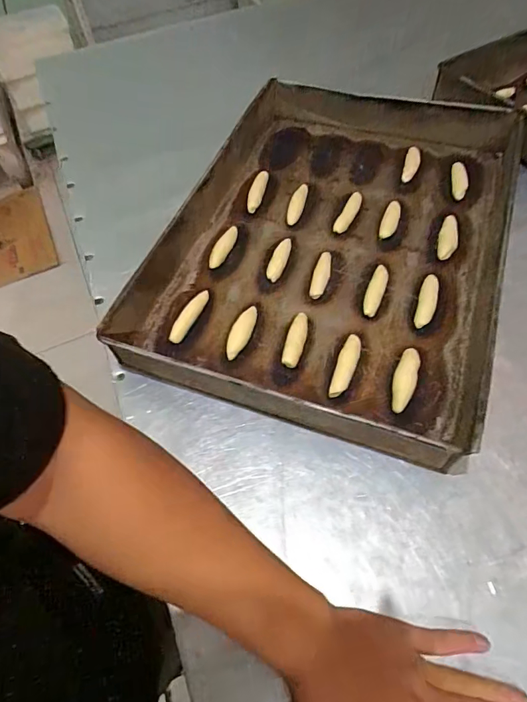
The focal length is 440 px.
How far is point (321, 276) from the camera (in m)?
0.520
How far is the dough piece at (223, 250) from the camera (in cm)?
56.0
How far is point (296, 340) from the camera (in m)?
0.469
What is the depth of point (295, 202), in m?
0.587
